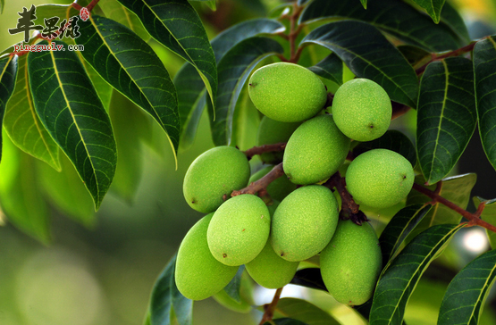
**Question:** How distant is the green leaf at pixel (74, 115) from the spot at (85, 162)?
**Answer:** About 2.1 cm

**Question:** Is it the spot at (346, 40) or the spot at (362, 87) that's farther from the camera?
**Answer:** The spot at (346, 40)

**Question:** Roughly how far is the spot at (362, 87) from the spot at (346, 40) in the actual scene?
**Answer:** About 6.4 cm

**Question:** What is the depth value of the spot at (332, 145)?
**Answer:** About 27.5 cm

